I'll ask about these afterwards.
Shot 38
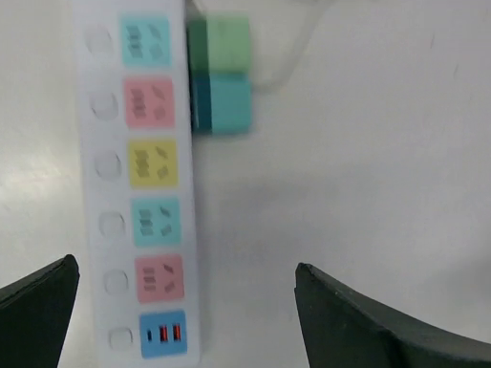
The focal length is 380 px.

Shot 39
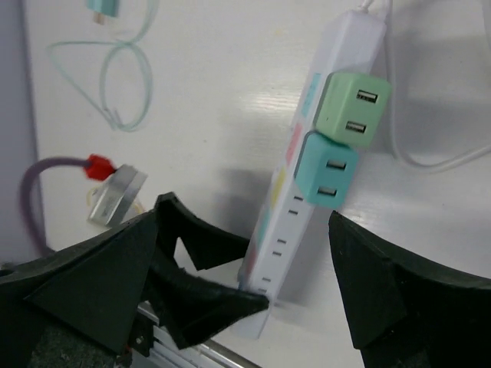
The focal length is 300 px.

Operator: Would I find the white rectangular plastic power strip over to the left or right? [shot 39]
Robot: Right
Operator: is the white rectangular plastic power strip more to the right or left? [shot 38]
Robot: Left
